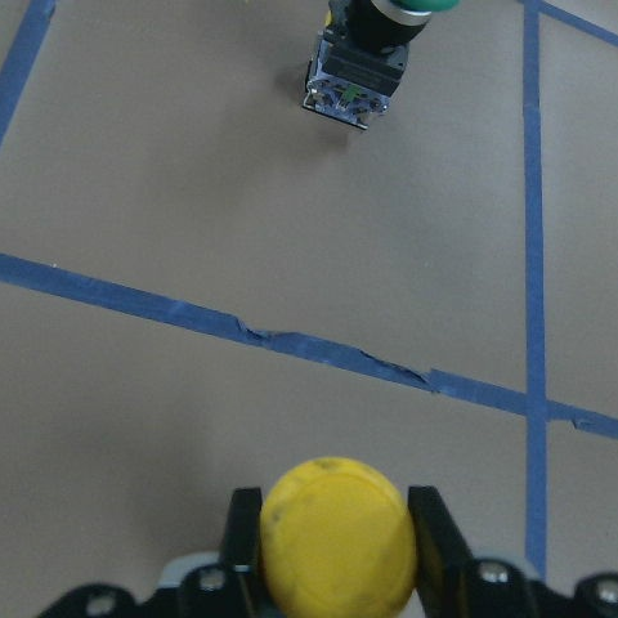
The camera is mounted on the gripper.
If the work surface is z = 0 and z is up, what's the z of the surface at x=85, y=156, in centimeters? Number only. 0.0
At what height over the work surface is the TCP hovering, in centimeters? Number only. 5.3
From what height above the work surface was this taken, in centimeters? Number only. 21.2
